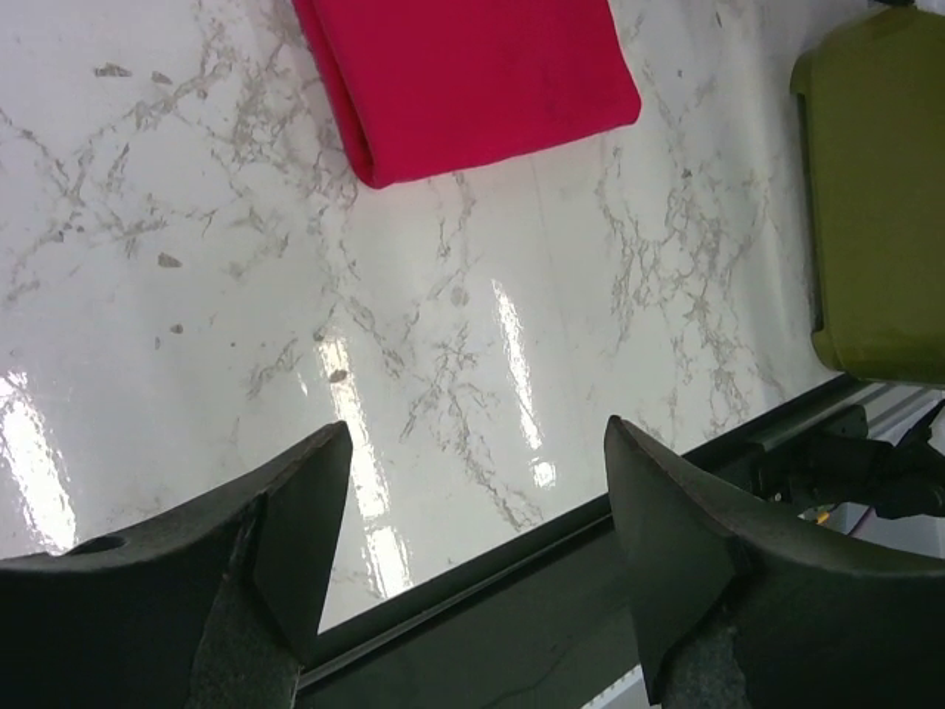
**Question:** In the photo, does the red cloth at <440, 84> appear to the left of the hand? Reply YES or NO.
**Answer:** YES

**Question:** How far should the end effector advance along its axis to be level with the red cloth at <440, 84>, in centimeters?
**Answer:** about 25.0 cm

